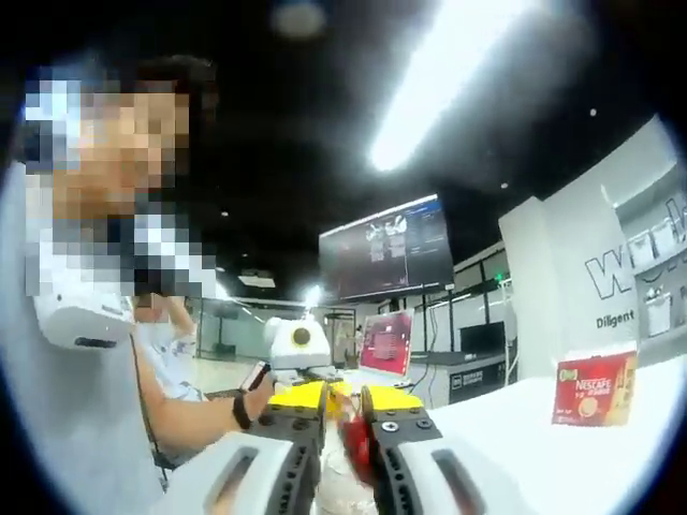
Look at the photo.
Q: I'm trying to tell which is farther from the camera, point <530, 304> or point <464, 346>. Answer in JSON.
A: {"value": "point <464, 346>"}
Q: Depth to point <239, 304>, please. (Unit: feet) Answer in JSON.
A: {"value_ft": 17.3}
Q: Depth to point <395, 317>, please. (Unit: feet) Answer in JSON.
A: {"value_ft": 2.7}
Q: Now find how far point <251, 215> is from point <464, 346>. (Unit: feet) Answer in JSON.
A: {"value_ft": 12.9}
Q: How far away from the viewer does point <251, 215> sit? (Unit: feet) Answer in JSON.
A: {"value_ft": 9.2}
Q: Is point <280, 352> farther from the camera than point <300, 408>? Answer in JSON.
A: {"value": true}
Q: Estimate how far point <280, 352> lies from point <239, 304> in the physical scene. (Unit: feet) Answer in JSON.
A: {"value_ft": 18.7}
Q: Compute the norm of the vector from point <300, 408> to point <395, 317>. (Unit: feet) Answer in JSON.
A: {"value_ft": 2.5}
